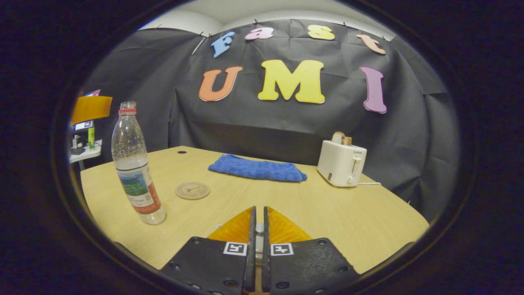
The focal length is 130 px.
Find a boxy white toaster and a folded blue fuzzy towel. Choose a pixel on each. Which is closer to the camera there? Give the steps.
Boxy white toaster: pixel (342, 163), depth ≈ 40.7 cm
Folded blue fuzzy towel: pixel (257, 169), depth ≈ 47.2 cm
Depths: 40.7 < 47.2
Closer: boxy white toaster
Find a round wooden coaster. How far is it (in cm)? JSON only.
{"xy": [192, 190], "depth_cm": 29.3}
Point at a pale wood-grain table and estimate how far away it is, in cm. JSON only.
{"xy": [327, 213], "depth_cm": 26.4}
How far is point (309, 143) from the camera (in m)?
0.681
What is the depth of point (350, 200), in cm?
32.2
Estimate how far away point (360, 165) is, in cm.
38.8
